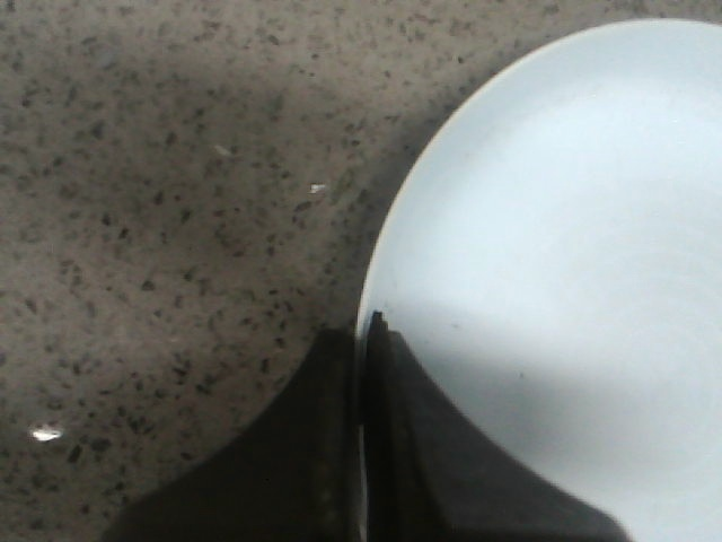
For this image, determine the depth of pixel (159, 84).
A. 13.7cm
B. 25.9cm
A.
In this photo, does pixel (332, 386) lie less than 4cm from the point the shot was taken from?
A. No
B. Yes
A.
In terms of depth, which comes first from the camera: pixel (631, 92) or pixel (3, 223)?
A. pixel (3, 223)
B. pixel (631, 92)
A.
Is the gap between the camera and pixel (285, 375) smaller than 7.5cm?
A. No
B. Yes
A.
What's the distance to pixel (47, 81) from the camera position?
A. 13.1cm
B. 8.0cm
A.
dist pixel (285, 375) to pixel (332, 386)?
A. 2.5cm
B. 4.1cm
B.
